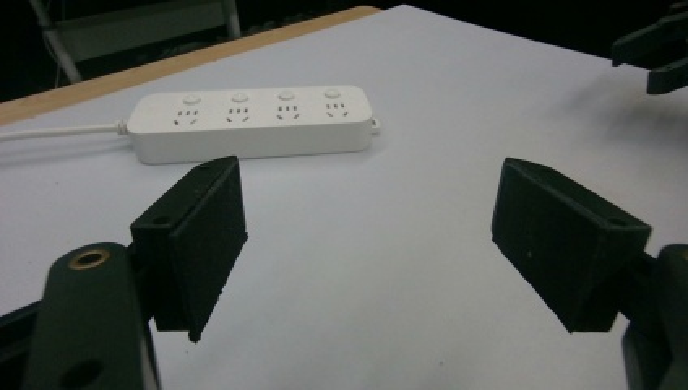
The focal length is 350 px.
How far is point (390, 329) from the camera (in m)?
0.198
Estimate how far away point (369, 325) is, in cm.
20.0
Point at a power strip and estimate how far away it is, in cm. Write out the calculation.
Position in the image: (203, 125)
Endpoints: (129, 130), (372, 116)
Span in pixels = sqrt((372 - 129)**2 + (130 - 116)**2) = 243 px
Actual span ~ 19.7 cm
Depth = focal length * actual span / span in pixels = 350 * 19.7 / 243 = 28.4 cm
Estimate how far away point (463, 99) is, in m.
0.397
